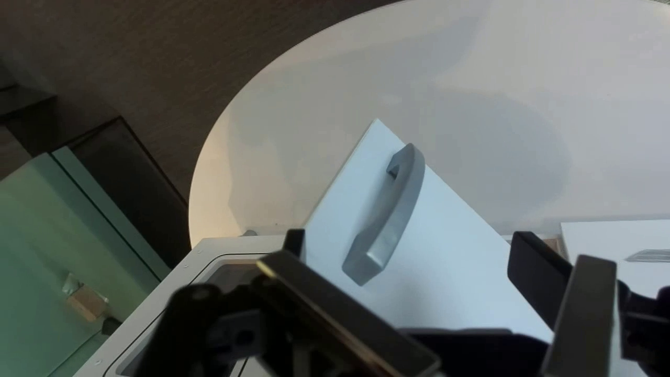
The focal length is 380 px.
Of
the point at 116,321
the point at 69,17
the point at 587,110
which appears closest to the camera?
the point at 587,110

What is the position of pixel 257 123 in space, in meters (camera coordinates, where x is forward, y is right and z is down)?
(0.546, -0.112, -0.096)

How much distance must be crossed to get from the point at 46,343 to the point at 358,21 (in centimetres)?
192.5

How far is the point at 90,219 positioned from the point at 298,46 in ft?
4.468

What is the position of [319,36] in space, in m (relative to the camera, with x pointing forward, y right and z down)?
(0.455, -0.020, -0.182)

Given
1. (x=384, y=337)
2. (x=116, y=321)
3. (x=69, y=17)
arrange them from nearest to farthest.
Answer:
1. (x=384, y=337)
2. (x=69, y=17)
3. (x=116, y=321)

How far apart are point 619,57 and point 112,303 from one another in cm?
192.7

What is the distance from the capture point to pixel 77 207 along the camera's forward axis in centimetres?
143.6

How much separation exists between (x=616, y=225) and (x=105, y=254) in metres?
1.640

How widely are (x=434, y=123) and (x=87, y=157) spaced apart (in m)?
1.908

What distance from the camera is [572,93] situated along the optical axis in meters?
0.402

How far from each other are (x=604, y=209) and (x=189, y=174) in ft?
5.244

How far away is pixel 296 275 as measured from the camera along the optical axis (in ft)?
0.352

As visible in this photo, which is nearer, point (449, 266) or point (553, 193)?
point (449, 266)

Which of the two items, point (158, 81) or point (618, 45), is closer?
point (618, 45)

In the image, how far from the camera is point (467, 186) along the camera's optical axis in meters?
0.492

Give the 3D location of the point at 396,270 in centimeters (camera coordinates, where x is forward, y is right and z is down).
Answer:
(21.0, 3.3, 4.4)

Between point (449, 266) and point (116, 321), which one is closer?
point (449, 266)

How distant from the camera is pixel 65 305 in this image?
1.704 m

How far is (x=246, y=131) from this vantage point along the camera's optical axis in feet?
1.836

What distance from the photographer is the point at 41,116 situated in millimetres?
1827

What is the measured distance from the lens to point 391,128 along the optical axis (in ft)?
1.589

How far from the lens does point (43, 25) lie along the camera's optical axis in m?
1.535
